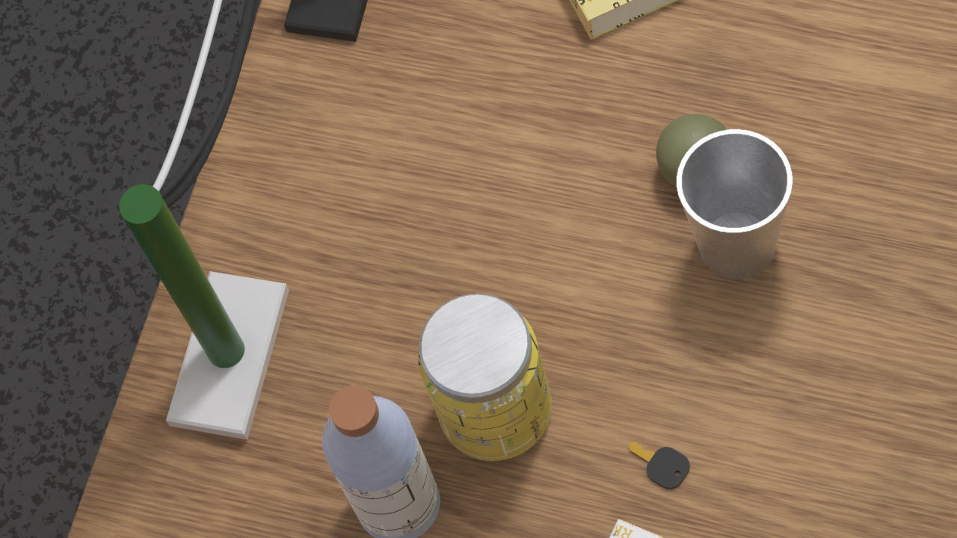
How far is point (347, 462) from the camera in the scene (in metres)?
1.494

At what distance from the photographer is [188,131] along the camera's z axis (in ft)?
9.322

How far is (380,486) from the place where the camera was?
151.2cm

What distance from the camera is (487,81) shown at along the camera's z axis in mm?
1763

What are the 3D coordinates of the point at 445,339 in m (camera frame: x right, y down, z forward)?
(-0.022, 0.047, 1.544)

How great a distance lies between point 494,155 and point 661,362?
0.689ft

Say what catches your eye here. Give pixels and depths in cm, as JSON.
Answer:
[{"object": "key", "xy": [663, 465], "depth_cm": 161.7}, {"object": "jar", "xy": [484, 376], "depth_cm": 152.9}]

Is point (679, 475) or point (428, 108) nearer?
point (679, 475)

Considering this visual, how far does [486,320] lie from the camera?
1.546 meters

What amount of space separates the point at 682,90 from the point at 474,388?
0.339m

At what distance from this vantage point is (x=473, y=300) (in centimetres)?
155.3

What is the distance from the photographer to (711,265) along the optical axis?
5.453ft

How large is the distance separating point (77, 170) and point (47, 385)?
28.1cm

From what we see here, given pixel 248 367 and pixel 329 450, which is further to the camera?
pixel 248 367

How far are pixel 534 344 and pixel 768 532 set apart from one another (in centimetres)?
21.1

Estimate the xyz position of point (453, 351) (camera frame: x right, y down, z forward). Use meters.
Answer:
(-0.017, 0.055, 1.540)

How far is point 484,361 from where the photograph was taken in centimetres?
153.4
